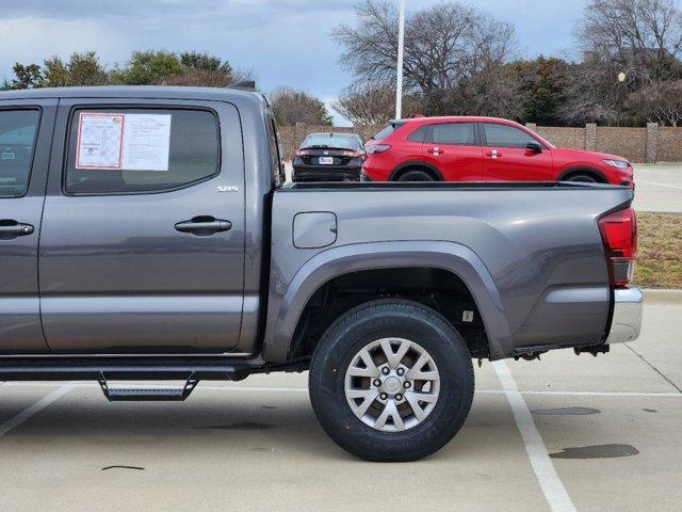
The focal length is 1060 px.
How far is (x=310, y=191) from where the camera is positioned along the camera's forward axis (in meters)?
5.54

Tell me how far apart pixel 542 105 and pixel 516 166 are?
58.3 metres

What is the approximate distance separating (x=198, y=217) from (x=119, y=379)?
95 centimetres

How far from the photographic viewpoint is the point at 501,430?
637 centimetres

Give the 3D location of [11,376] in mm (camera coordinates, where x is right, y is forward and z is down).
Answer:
(-1731, 5543, 629)

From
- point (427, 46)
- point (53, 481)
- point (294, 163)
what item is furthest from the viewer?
point (427, 46)

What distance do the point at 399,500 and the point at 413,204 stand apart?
5.07 feet

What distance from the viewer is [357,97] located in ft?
216

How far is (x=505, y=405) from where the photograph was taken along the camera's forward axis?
7.07 m

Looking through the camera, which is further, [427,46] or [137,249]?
[427,46]

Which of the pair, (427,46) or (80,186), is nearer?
(80,186)

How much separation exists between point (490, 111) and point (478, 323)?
206 ft

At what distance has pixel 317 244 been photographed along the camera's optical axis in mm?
5492

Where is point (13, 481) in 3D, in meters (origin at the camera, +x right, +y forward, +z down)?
(-1.63, 5.25, 1.12)

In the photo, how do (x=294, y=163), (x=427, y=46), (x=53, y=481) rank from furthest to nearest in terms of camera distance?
(x=427, y=46) > (x=294, y=163) > (x=53, y=481)

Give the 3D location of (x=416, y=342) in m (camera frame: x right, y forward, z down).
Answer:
(0.39, 5.46, 0.45)

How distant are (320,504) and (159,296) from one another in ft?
4.57

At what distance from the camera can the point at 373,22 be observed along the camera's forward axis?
219 feet

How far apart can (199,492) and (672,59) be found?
71871 millimetres

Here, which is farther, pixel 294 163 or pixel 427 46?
pixel 427 46

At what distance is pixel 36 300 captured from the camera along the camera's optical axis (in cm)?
548

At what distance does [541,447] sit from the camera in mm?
5969

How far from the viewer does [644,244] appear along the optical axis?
14.3 m
